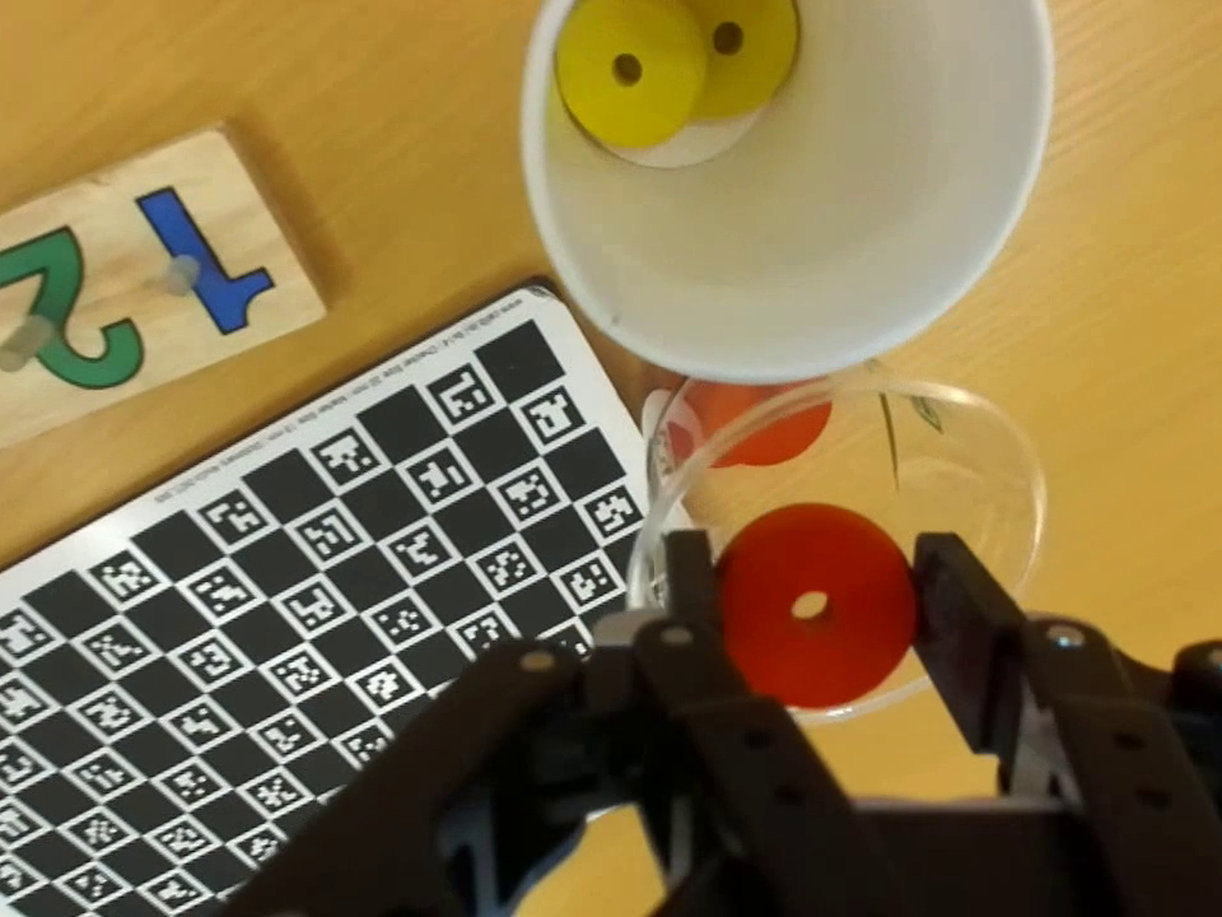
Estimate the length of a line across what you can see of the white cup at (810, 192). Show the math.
True size ≈ 8.9 cm
Edges: (527, 192), (1031, 192)
Size in pixels = 1031 − 527 = 504 px
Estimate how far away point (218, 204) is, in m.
0.233
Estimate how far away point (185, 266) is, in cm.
23.8
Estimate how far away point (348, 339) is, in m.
0.268
